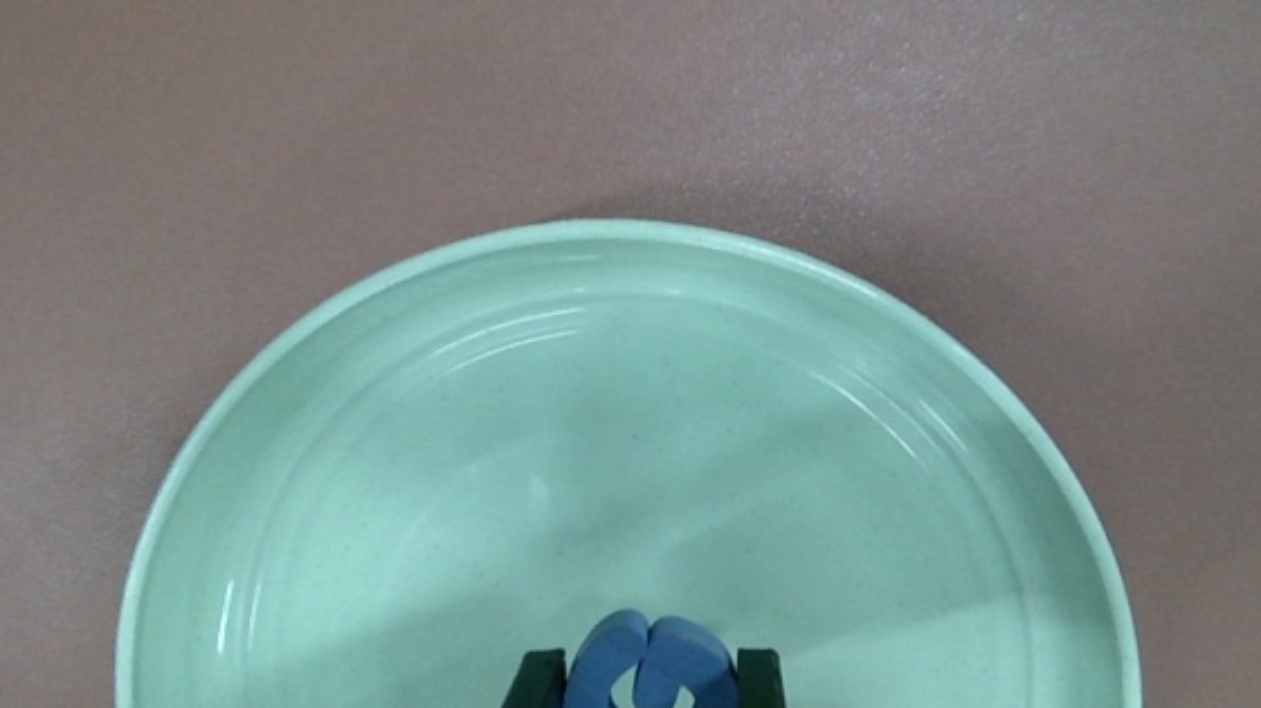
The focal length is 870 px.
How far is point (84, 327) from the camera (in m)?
0.184
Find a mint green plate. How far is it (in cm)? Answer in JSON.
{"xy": [549, 428], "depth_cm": 18.0}
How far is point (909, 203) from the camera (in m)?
0.173
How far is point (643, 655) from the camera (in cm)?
14.8
